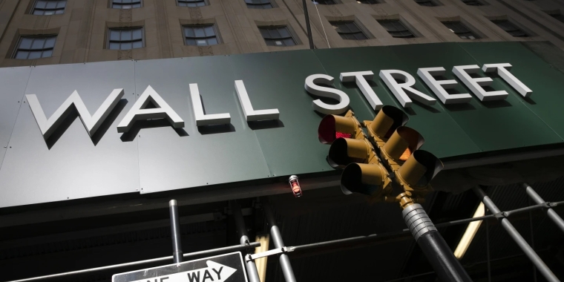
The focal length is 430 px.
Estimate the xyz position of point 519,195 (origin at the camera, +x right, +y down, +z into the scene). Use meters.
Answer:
(6.23, 1.43, 11.16)

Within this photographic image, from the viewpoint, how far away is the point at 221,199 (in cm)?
732

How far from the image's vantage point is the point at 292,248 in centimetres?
679

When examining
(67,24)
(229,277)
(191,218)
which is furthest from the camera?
(67,24)

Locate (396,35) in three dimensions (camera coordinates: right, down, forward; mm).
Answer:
(4786, -4414, 17781)

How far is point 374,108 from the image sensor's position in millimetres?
9383

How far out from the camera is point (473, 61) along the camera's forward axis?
1175 cm

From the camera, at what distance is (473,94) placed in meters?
10.5

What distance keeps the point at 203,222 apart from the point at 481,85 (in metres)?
7.53

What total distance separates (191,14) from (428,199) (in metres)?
11.2

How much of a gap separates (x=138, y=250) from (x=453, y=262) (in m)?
6.47

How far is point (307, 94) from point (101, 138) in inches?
174

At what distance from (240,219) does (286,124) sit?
7.43 ft

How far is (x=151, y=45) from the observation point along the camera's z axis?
14.4 metres

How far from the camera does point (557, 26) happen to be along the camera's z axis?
20.6 m

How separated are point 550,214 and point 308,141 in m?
4.79

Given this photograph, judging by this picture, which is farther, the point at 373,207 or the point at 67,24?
the point at 67,24

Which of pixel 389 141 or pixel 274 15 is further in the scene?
pixel 274 15

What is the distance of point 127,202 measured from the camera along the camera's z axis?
6.94 meters

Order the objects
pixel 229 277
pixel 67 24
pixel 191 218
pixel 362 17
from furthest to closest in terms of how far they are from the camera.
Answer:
pixel 362 17, pixel 67 24, pixel 191 218, pixel 229 277

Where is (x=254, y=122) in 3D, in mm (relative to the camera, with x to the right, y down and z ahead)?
(-567, -385, 8672)

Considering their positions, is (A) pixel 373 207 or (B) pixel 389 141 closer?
(B) pixel 389 141

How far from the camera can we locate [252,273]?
257 inches
